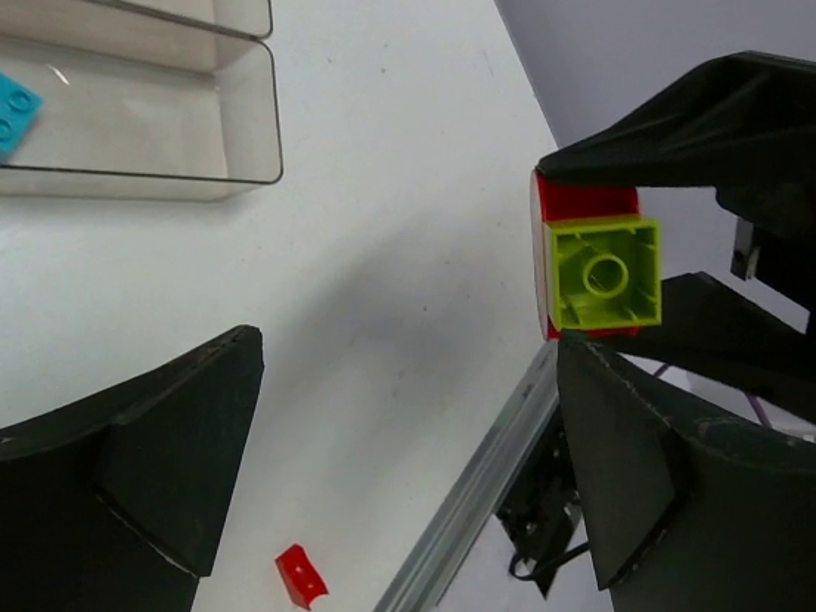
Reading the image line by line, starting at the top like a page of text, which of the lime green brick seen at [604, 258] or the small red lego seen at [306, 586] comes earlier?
The lime green brick.
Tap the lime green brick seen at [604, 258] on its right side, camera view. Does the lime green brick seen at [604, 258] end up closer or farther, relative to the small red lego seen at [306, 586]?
Closer.
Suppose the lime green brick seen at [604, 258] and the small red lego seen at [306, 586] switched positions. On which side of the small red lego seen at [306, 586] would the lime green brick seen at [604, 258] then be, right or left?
Left.
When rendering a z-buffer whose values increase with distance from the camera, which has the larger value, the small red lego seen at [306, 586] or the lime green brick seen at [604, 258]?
The small red lego.
